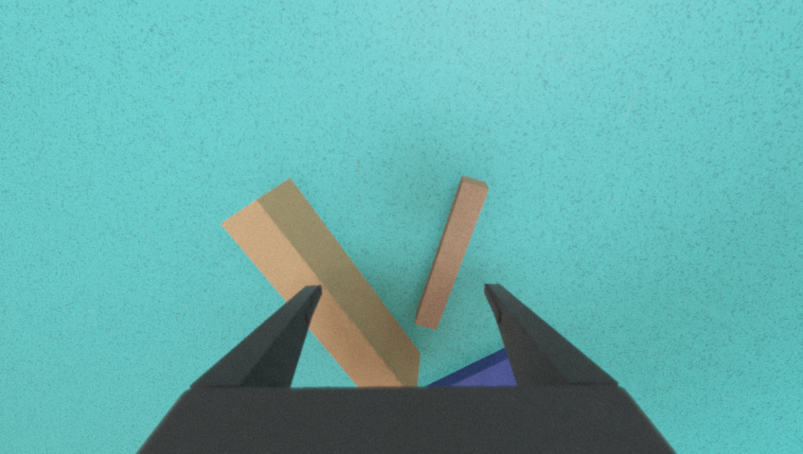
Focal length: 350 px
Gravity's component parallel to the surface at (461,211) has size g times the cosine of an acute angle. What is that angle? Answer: Approx. 90°
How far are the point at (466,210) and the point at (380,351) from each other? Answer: Approx. 10 cm
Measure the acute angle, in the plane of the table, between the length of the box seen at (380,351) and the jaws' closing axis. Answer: Approx. 58°
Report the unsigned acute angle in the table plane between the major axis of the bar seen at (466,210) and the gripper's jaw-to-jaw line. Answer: Approx. 75°
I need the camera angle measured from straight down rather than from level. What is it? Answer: Approx. 24°
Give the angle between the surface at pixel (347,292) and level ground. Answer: Approx. 90°
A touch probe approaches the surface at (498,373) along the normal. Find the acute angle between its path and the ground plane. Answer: Approx. 90°
